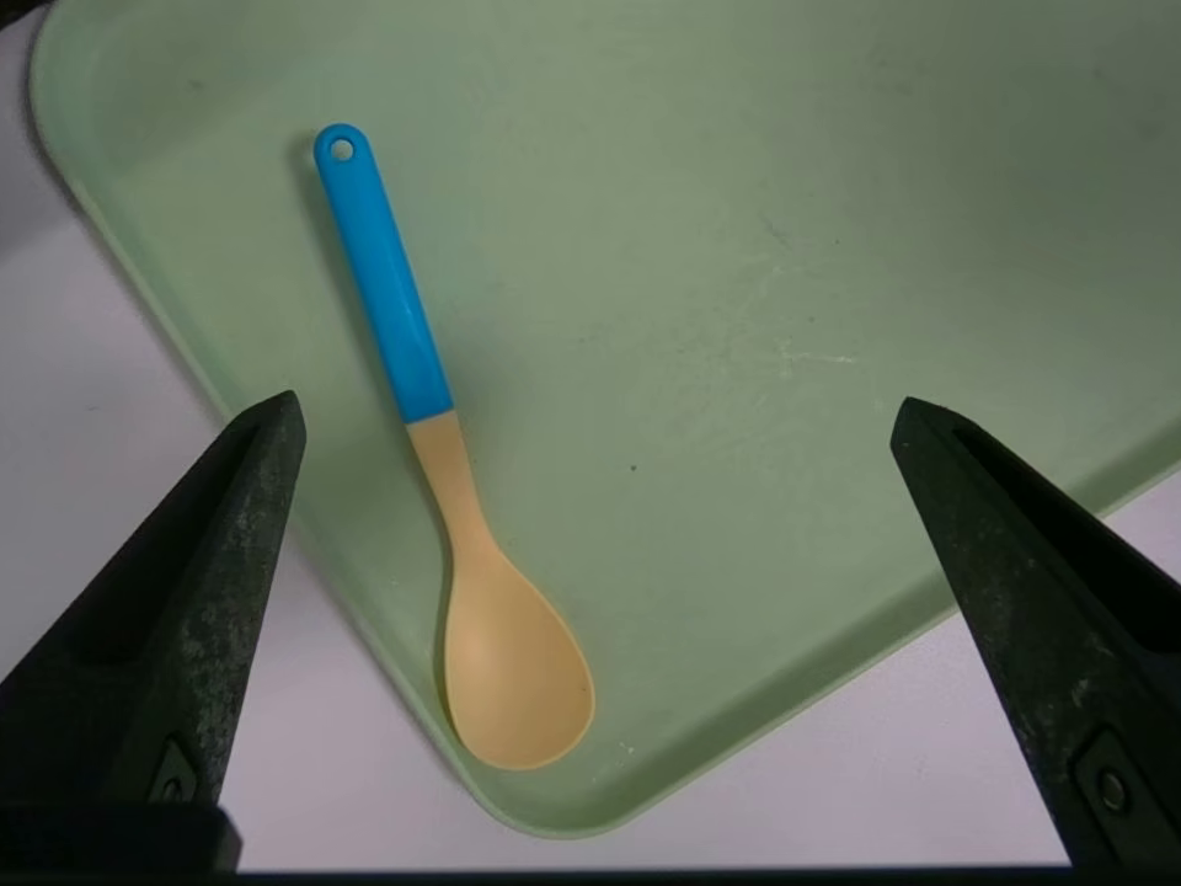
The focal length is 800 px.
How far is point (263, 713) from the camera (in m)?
0.229
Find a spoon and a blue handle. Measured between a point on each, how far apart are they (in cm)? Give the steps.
Spoon: at (517, 674), depth ≈ 22.7 cm
Blue handle: at (342, 151), depth ≈ 20.1 cm
Gap across the image ≈ 14.7 cm
Depth gap = 22.7 - 20.1 = 2.6 cm
Distance = √(gap across the image² + depth gap²) = √(14.7² + 2.6²) = 14.9 cm
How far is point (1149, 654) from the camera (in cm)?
7.4
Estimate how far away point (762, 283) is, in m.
0.230
